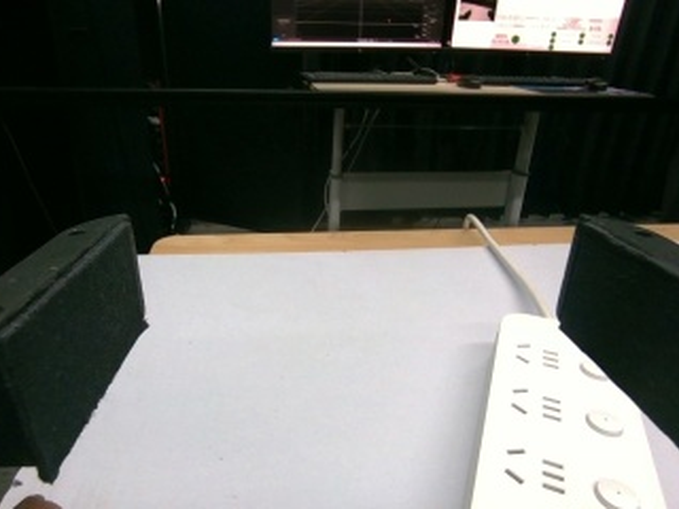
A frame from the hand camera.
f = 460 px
* **nearest pick (the spot at 130,39, the spot at 274,208):** spot at 130,39
* **the spot at 319,191 depth estimate (meters):** 2.12
* **depth reading for the spot at 338,293 (meters):** 0.39
* **estimated depth of the spot at 565,151 (meters):** 2.38
* **farther from camera (the spot at 571,32 vs the spot at 124,58):** spot at 571,32
